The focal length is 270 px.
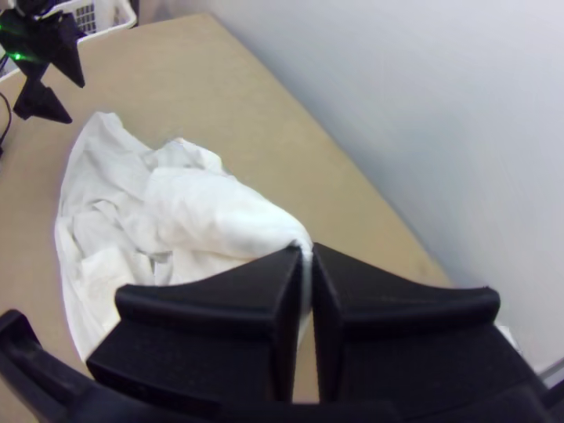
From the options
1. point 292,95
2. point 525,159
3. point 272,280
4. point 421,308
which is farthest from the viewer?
point 292,95

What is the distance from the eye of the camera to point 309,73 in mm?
560

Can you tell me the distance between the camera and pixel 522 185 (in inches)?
13.02

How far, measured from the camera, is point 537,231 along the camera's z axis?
0.336 m

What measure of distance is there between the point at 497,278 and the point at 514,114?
1.219ft

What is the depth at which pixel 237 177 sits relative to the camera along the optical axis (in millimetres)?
447

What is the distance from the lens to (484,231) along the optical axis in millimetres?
434

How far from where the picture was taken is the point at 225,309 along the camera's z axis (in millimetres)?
41

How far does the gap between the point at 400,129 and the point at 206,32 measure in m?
0.569

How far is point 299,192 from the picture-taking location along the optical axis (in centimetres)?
47.1

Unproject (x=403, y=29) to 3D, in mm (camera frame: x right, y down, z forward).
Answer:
(207, -313, 352)

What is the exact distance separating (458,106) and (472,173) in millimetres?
130

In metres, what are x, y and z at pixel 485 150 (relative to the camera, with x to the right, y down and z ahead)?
(0.351, -0.098, 0.360)

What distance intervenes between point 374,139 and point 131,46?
63.4cm

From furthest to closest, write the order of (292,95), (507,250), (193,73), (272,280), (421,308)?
(292,95) > (193,73) > (507,250) > (272,280) > (421,308)

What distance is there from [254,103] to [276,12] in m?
0.253

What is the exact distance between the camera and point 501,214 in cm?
38.8

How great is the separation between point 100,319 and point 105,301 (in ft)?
0.097

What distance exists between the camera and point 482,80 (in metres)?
0.303

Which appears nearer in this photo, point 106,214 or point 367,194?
point 106,214

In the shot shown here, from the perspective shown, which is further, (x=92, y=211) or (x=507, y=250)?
(x=507, y=250)

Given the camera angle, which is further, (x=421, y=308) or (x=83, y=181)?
(x=83, y=181)

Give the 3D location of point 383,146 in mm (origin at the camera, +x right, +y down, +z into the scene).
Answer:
(212, -133, 524)
